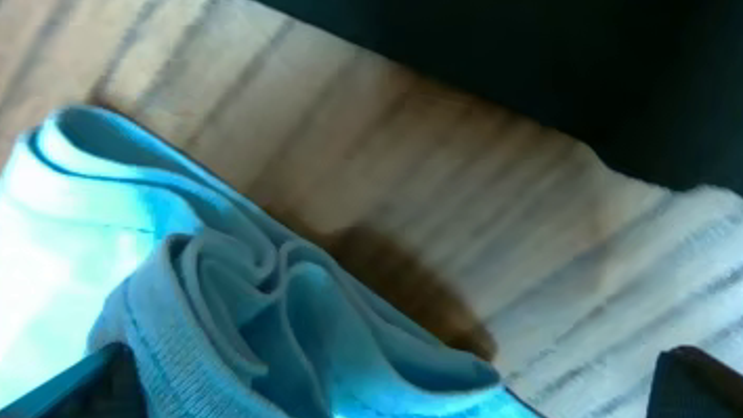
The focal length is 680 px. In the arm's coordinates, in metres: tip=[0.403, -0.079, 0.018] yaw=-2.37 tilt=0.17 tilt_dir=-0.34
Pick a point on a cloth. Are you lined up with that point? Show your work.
Cloth: at (324, 410)
Where the gripper would land: (406, 315)
Error right in the image ~ -0.011 m
Error up in the image ~ -0.007 m
Image right, in the arm's axes = (cos(yaw), sin(yaw)) = (cos(-2.37), sin(-2.37)) = (-0.717, -0.697)
Image up, in the arm's axes = (-sin(yaw), cos(yaw)) = (0.697, -0.717)
Move = error right * image right + error up * image up = -0.011 * (-0.717, -0.697) + (-0.007) * (0.697, -0.717) = (0.003, 0.013) m
New position = tip + move = (0.403, -0.079) + (0.003, 0.013) = (0.406, -0.066) m
Distance to move = sqrt(0.003**2 + 0.013**2) = 0.013 m
Lined up (within 0.02 m)? 0.013 < 0.02, so yes
